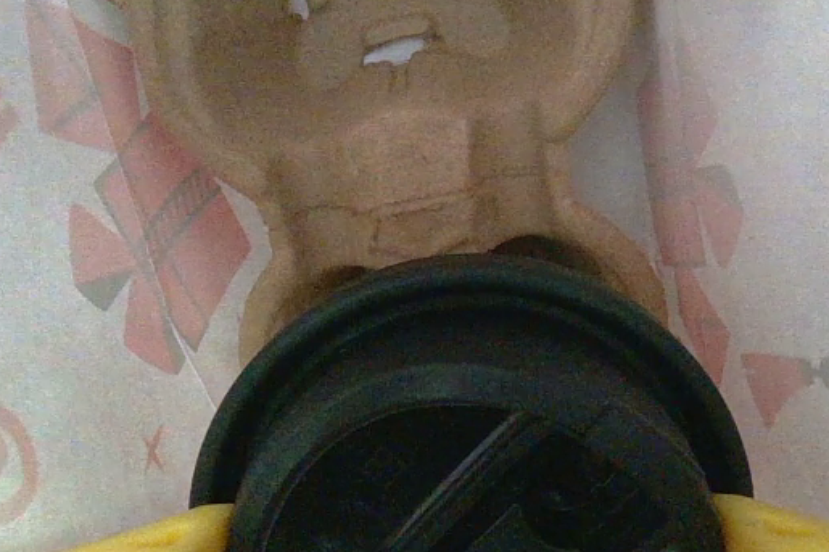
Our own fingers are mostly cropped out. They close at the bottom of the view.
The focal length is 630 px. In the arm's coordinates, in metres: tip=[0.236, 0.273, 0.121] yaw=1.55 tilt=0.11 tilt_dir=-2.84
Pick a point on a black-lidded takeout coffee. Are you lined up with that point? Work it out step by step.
Black-lidded takeout coffee: pixel (472, 475)
Spot straight below the gripper: (471, 536)
Offset right in the picture ≈ 0.001 m
Offset up in the picture ≈ 0.017 m
Picture right, in the arm's axes = (cos(yaw), sin(yaw)) = (cos(1.55), sin(1.55)) = (0.021, 1.000)
Picture up, in the arm's axes = (-sin(yaw), cos(yaw)) = (-1.000, 0.021)
Move = offset right × picture right + offset up × picture up = 0.001 × (0.021, 1.000) + 0.017 × (-1.000, 0.021) = (-0.017, 0.001) m
Goal = tip + move = (0.236, 0.273) + (-0.017, 0.001) = (0.219, 0.274) m
Length of the move = √((-0.017)² + 0.001²) = 0.017 m
Lined up (within 0.02 m)? 0.017 < 0.02, so yes
